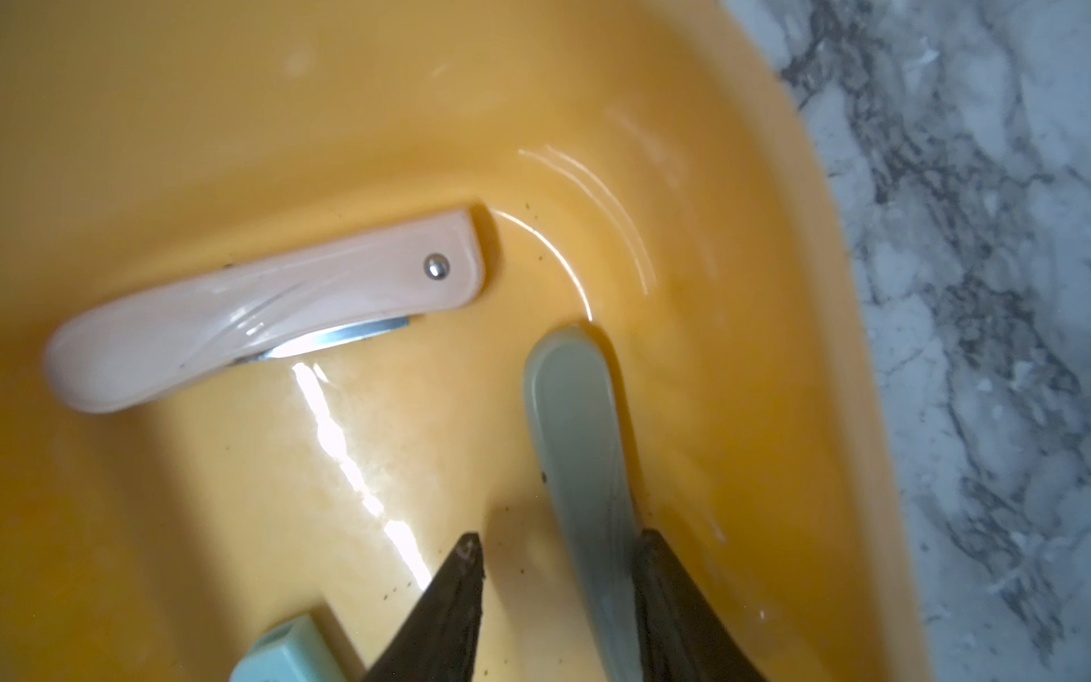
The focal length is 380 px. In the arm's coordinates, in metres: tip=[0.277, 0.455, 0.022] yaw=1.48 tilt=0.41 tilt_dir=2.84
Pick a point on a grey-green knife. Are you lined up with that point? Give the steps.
Grey-green knife: at (575, 437)
Where the gripper would land: (546, 531)
Gap right in the picture ≈ 0.007 m
Gap up in the picture ≈ 0.027 m
Picture right, in the arm's axes = (cos(yaw), sin(yaw)) = (cos(1.48), sin(1.48)) = (0.091, 0.996)
Picture up, in the arm's axes = (-sin(yaw), cos(yaw)) = (-0.996, 0.091)
Move = gap right × picture right + gap up × picture up = 0.007 × (0.091, 0.996) + 0.027 × (-0.996, 0.091) = (-0.026, 0.009) m
Goal = tip + move = (0.277, 0.455) + (-0.026, 0.009) = (0.251, 0.464) m
Distance to move = √((-0.026)² + 0.009²) = 0.028 m
Lined up (within 0.02 m)? 0.028 ≥ 0.02, so no
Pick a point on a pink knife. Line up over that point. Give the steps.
Pink knife: at (265, 307)
Where the gripper would land: (546, 531)
Gap right in the picture ≈ -0.066 m
Gap up in the picture ≈ 0.057 m
Picture right, in the arm's axes = (cos(yaw), sin(yaw)) = (cos(1.48), sin(1.48)) = (0.091, 0.996)
Picture up, in the arm's axes = (-sin(yaw), cos(yaw)) = (-0.996, 0.091)
Move = gap right × picture right + gap up × picture up = -0.066 × (0.091, 0.996) + 0.057 × (-0.996, 0.091) = (-0.063, -0.061) m
Goal = tip + move = (0.277, 0.455) + (-0.063, -0.061) = (0.214, 0.394) m
Distance to move = √((-0.063)² + (-0.061)²) = 0.088 m
Lined up already (within 0.02 m)? 0.088 ≥ 0.02, so no
